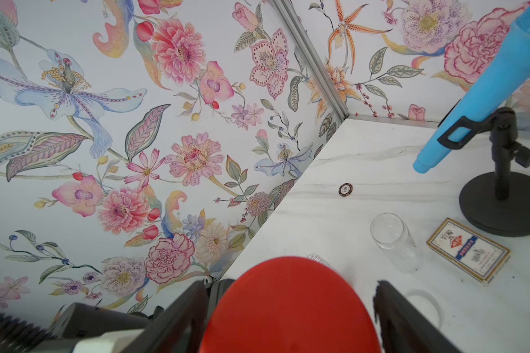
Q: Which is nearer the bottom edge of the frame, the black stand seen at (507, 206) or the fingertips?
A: the fingertips
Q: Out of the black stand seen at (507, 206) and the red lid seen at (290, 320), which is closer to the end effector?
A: the red lid
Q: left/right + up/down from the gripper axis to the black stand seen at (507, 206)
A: 13.7 in right, 4.0 in down
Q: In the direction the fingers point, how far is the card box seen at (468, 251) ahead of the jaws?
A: 7.4 in
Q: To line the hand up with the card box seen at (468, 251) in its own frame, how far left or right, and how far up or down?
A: 11.2 in right, 6.3 in down
